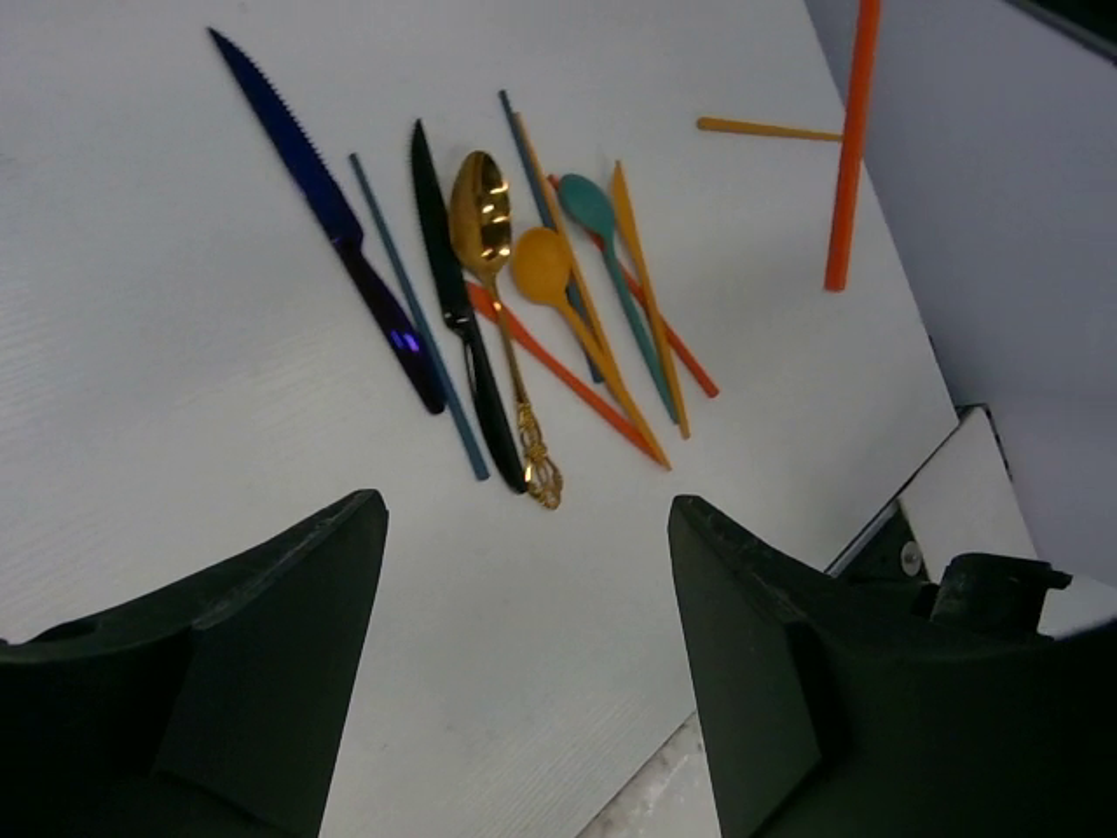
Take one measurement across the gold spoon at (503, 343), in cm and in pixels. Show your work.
Physical size ~ 18.9 cm
Endpoints: (468, 156), (532, 496)
Size in pixels = sqrt((532 - 468)**2 + (496 - 156)**2) = 346 px
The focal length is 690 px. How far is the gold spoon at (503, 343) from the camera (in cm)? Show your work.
Depth = focal length * physical size / size in pixels = 690 * 18.9 / 346 = 37.7 cm
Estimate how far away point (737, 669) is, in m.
0.099
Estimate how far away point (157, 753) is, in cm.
6.7
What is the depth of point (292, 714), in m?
0.101
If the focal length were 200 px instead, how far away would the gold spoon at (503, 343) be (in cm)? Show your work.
Depth = focal length * physical size / size in pixels = 200 * 18.9 / 346 = 10.9 cm
